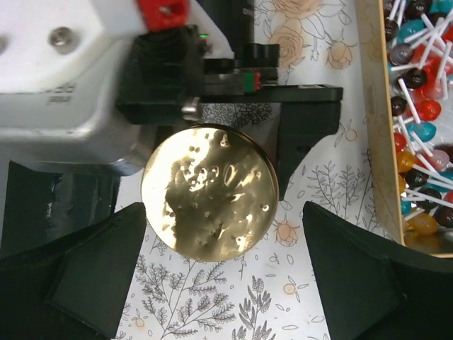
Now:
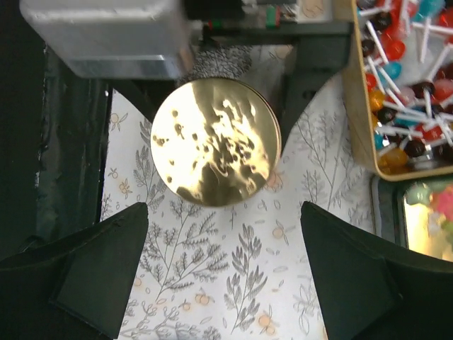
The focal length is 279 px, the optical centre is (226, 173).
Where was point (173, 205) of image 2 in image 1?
hidden
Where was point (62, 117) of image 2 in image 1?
hidden
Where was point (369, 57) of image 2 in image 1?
[400, 116]
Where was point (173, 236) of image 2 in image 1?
[179, 281]
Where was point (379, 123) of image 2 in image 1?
[406, 186]
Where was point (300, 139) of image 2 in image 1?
[319, 194]
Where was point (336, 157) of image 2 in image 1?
[357, 215]
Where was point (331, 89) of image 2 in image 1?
[356, 144]
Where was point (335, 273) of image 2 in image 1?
on the gripper
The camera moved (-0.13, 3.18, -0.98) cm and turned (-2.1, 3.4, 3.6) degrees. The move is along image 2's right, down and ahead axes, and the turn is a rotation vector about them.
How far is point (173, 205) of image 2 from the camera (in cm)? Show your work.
Match in image 1: hidden, so can't triangulate
Depth by eye ≈ 25.6 cm
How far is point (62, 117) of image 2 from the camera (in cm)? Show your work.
Match in image 1: hidden, so can't triangulate
Depth by eye ≈ 25.9 cm
